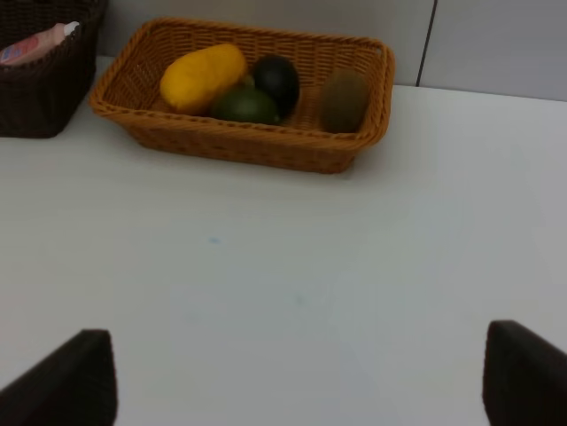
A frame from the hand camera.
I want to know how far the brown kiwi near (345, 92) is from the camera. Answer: Measured from the camera, the brown kiwi near (345, 92) is 560 mm away.
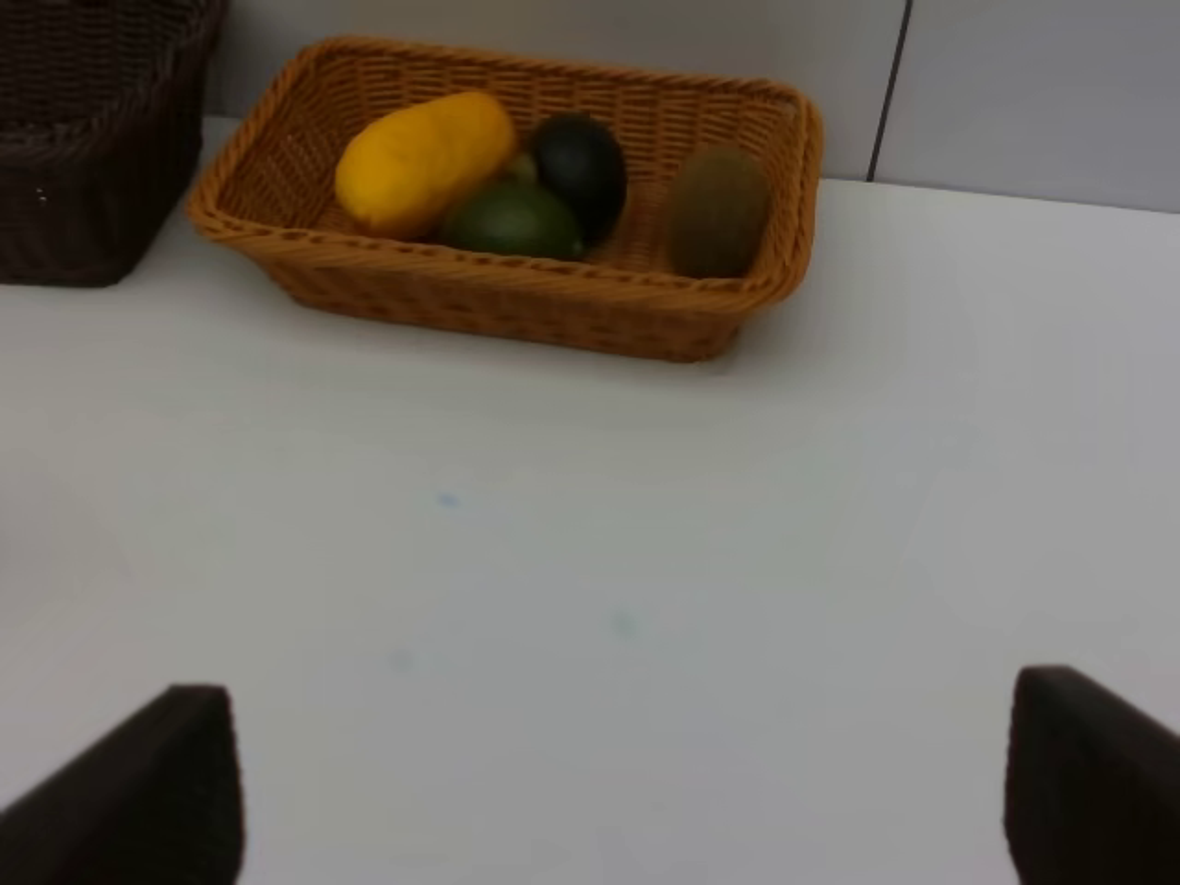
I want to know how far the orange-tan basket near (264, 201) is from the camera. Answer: Measured from the camera, the orange-tan basket near (264, 201) is 580 mm away.
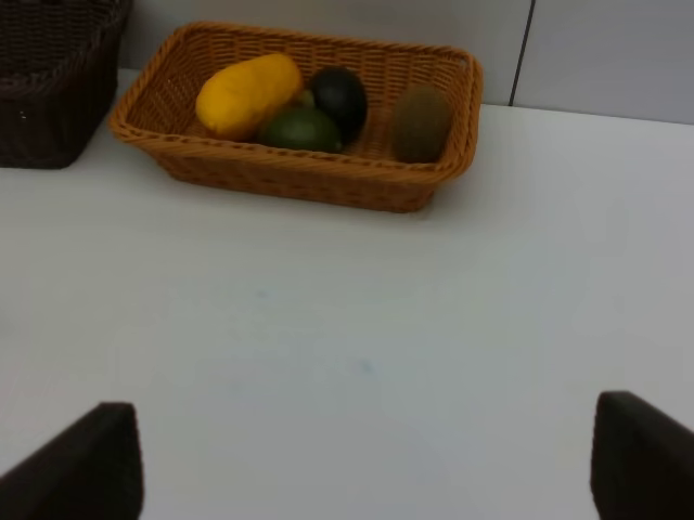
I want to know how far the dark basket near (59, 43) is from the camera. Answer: Measured from the camera, the dark basket near (59, 43) is 674 mm away.
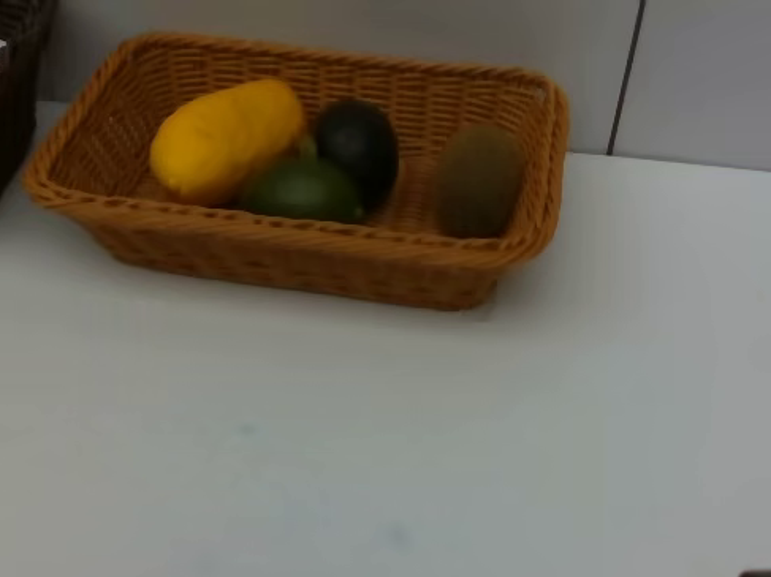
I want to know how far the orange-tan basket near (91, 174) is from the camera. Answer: Measured from the camera, the orange-tan basket near (91, 174) is 581 mm away.
